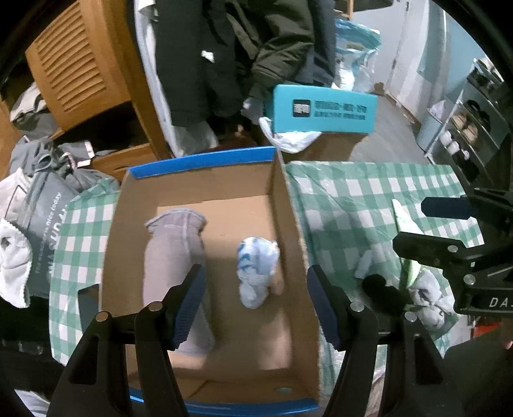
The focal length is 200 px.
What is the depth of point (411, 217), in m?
0.330
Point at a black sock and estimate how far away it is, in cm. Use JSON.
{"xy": [382, 292], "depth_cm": 23.3}
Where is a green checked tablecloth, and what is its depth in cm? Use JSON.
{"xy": [346, 208], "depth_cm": 33.1}
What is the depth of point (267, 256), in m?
0.249
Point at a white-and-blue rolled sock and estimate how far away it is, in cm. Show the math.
Location: (256, 269)
Edges: (256, 308), (259, 237)
Size in the image = √((259 − 256)² + (308 − 237)²) = 71 px
Real size ≈ 9.4 cm
Depth = focal length × real size / size in the image = 200 × 9.4 / 71 = 26.5 cm
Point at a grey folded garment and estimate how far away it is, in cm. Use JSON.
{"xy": [173, 250], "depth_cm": 24.4}
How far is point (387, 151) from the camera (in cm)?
94.3
